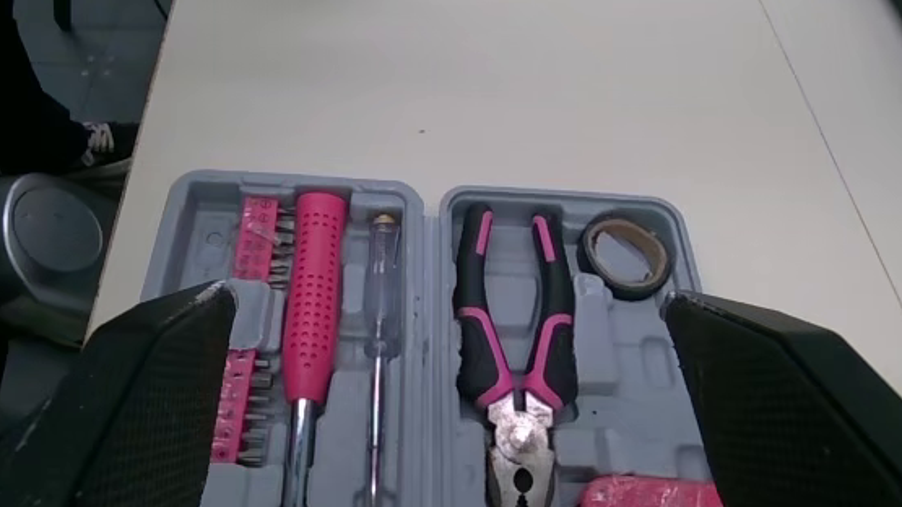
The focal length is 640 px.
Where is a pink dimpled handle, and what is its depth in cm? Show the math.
Location: (312, 312)
Edge pixels: (289, 295), (338, 299)
Apparent span = √((338 - 289)² + (299 - 295)²) = 49 px
True span ≈ 2.1 cm
Depth = focal length · true span / apparent span = 640 · 2.1 / 49 = 27.4 cm
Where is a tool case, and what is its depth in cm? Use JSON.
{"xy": [629, 423], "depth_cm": 26.0}
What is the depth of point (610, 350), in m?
0.27
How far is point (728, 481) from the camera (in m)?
0.08
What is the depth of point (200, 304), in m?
0.09
